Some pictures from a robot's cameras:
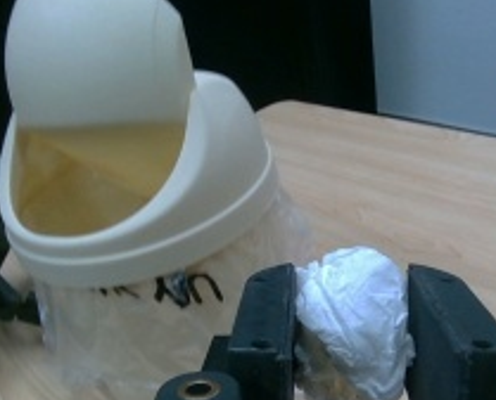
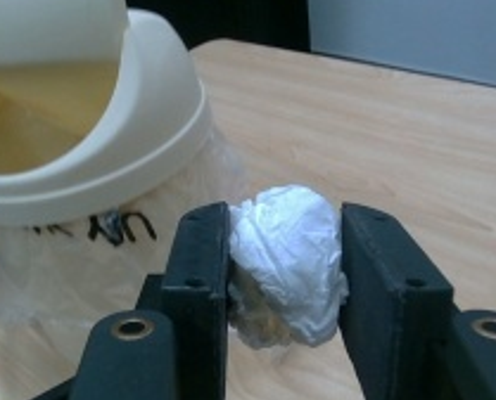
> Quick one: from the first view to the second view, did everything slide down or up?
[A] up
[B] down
[A]
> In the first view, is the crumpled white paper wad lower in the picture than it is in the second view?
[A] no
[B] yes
[B]
